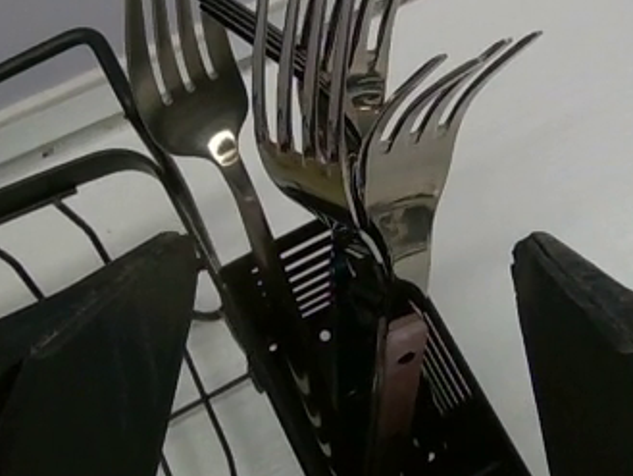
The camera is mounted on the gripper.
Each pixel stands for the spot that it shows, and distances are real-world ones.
Measure how far the spot at 370,132 and the spot at 612,72 are from each other.
=> roughly 276 millimetres
Along the viewing direction, how far away is the spot at 612,72?
=> roughly 387 millimetres
The spot at 370,132 and the spot at 243,413: which is further from the camera?
=> the spot at 243,413
